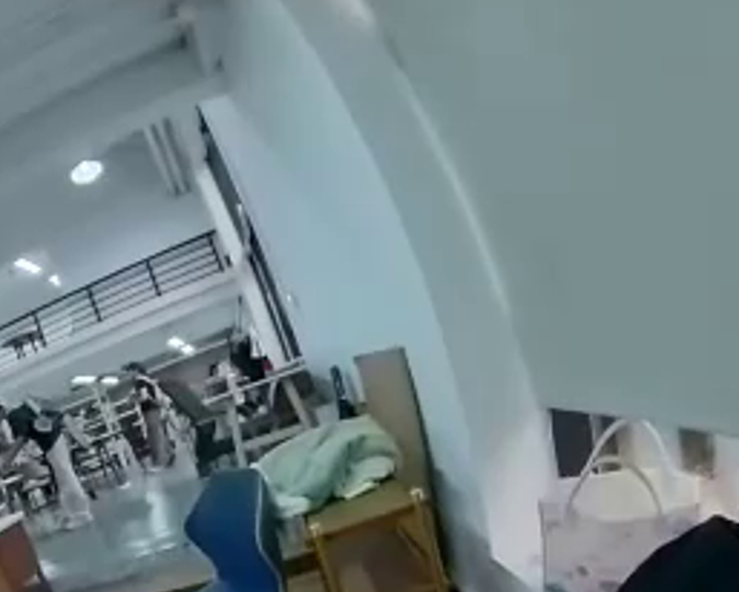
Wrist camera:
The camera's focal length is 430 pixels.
**So how far away from us is pixel <530, 469> in this picture? A rough figure will do. Say it as you would aloud.**
one hundred eighteen centimetres

**Straight-line distance, pixel <277, 469> to pixel <412, 303>? A rough figure will do. Say it as you would aloud.**
sixty-one centimetres

**Can you tell me which is farther away, pixel <277, 380> or pixel <375, 142>?**
pixel <277, 380>

**Depth estimate for pixel <412, 303>, please. A rough figure will do. Say it as you would aloud.**
one hundred thirty-one centimetres

**How far does pixel <222, 90> sit from pixel <375, 142>? A rough figure will do. Say it as you would aloud.**
one hundred fifty-nine centimetres

**Distance of pixel <277, 469> from the lens? A rough figure will do. Say it as you would aloud.**
one hundred nineteen centimetres

**Let me check the distance from pixel <530, 469> to pixel <524, 257>. A rough figure will do. Say it as you would aloud.**
fifty-three centimetres

